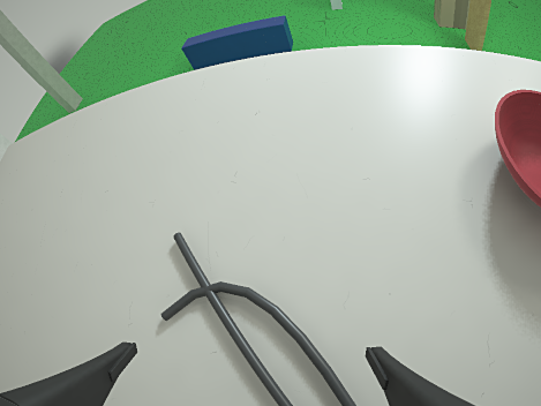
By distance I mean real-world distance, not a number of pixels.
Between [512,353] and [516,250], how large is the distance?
0.209 ft

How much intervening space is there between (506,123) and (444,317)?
5.91 inches

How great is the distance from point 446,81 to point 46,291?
43.9 cm

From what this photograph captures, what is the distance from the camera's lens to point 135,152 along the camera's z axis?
0.906 ft

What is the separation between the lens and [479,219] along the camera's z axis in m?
0.152

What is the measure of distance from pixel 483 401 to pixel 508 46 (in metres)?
2.264

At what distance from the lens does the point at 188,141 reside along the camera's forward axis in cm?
25.7

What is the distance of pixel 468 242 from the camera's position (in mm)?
148

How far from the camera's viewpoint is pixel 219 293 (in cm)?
17.9

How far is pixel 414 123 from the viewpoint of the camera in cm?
19.9

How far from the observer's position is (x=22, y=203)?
33.0 centimetres

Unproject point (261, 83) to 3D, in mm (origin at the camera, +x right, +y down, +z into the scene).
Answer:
(-9, -117, 268)

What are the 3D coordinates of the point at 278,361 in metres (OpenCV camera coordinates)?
(0.005, 0.091, 0.149)

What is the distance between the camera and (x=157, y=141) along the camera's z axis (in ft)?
0.895

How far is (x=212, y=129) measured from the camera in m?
0.255

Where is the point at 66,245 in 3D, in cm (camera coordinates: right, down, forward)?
(-21.4, 4.0, 24.9)
